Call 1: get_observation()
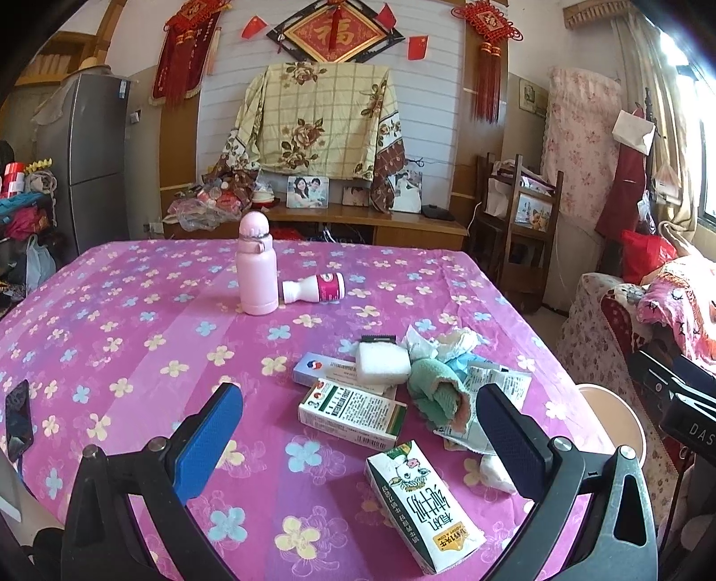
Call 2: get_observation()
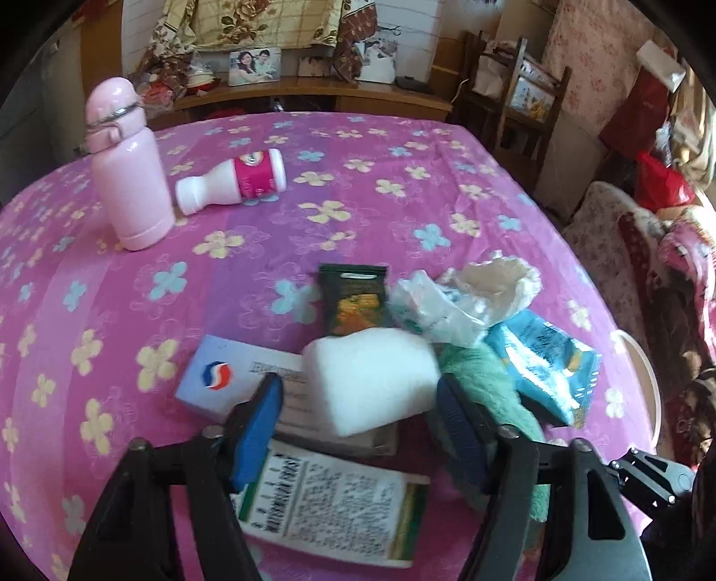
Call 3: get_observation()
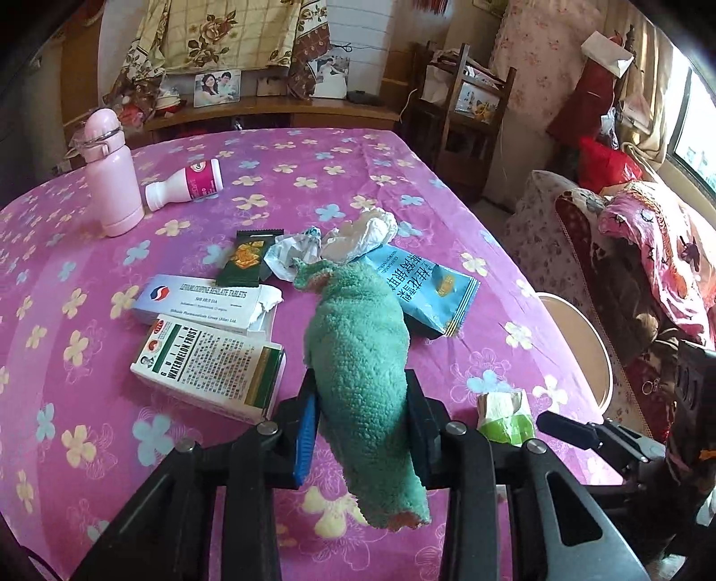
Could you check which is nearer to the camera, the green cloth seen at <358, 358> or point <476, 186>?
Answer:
the green cloth seen at <358, 358>
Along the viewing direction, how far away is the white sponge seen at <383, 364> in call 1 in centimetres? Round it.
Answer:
29 cm
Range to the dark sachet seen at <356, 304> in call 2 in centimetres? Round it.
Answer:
16 cm
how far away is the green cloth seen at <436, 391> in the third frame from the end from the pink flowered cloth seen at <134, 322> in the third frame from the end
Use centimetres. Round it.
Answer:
51 cm
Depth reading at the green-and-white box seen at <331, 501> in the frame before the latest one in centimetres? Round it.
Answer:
10 cm
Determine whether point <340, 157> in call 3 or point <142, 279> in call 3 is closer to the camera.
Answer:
point <142, 279> in call 3
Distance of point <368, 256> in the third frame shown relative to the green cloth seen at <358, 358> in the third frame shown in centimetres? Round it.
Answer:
15 cm
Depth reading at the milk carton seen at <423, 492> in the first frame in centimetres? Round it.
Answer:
18 cm
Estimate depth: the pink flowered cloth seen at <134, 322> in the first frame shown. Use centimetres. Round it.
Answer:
38 cm
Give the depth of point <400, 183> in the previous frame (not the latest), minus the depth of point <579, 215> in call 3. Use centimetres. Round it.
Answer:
-26 cm
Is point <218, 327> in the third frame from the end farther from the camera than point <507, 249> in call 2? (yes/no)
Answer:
yes
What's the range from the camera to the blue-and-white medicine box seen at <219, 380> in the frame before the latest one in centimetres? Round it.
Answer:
13 cm
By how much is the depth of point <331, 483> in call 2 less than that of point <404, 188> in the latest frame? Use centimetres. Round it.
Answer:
31 cm
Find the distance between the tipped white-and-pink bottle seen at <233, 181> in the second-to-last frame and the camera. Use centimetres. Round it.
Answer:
22 cm
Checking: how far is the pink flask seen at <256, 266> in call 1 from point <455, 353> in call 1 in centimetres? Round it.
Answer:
32 cm
